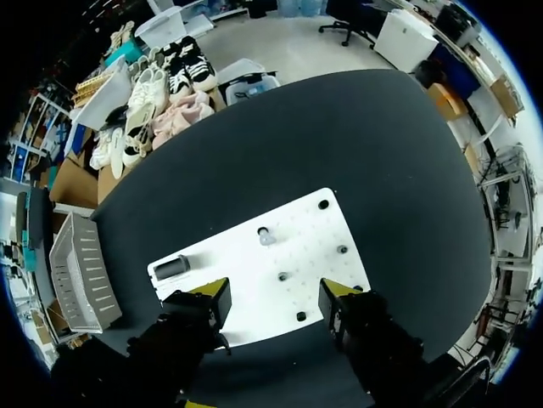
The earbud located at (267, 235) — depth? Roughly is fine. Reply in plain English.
Measured from the camera, the earbud located at (267, 235) is 7 in away.
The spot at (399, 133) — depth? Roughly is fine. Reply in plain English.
Measured from the camera, the spot at (399, 133) is 9 in away.
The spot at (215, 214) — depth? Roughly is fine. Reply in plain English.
Measured from the camera, the spot at (215, 214) is 9 in away.
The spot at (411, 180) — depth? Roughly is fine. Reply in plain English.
Measured from the camera, the spot at (411, 180) is 9 in away.
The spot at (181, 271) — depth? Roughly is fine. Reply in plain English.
Measured from the camera, the spot at (181, 271) is 8 in away.
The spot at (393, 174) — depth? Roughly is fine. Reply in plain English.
Measured from the camera, the spot at (393, 174) is 9 in away.
